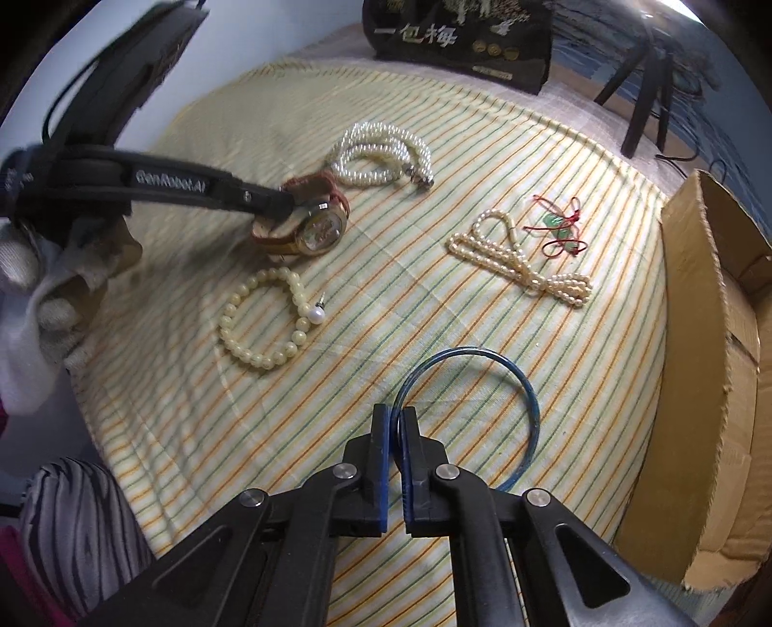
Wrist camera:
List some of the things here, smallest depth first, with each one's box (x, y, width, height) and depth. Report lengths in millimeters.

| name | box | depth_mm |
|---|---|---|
| pearl necklace | [447, 209, 146, 99] | 141 |
| pearl earring | [306, 293, 19, 32] | 151 |
| pearl necklace | [219, 267, 107, 103] | 151 |
| pearl necklace | [327, 122, 107, 67] | 191 |

